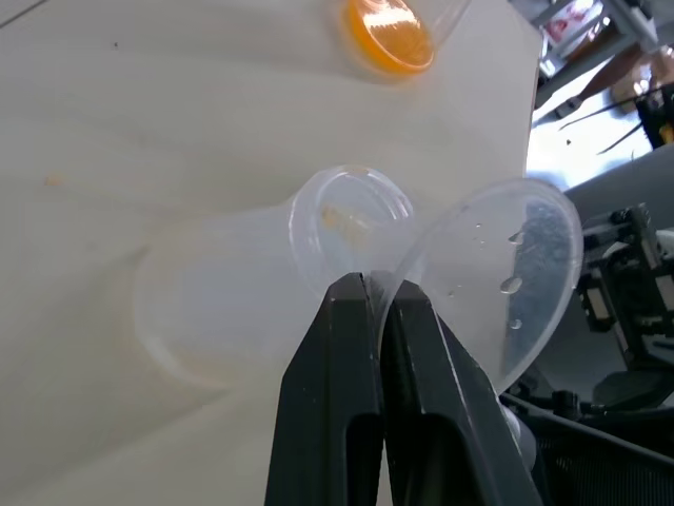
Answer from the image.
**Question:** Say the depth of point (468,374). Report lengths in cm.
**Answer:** about 6.5cm

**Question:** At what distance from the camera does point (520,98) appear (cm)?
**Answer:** about 44.1cm

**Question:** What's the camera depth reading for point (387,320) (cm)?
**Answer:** about 7.5cm

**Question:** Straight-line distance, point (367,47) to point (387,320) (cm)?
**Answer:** about 32.3cm

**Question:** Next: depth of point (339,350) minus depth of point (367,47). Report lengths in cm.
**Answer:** about -27.7cm

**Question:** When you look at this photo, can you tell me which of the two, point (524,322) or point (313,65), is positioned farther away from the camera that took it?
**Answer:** point (313,65)

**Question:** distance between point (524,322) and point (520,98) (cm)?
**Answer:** about 39.5cm

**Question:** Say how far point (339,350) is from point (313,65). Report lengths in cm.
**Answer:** about 28.6cm

